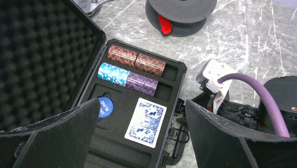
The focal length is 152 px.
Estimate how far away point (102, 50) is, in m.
0.376
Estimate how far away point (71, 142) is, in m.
0.095
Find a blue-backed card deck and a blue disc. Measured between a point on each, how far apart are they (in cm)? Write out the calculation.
Blue-backed card deck: pixel (146, 122), depth: about 32.5 cm
Blue disc: pixel (105, 106), depth: about 33.2 cm
Difference in the image plane: about 9.5 cm
Depth difference = 33.2 - 32.5 = 0.7 cm
Total distance = sqrt(difference in the image plane^2 + depth difference^2) = sqrt(9.5^2 + 0.7^2) = 9.5 cm
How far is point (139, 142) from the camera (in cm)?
31.5
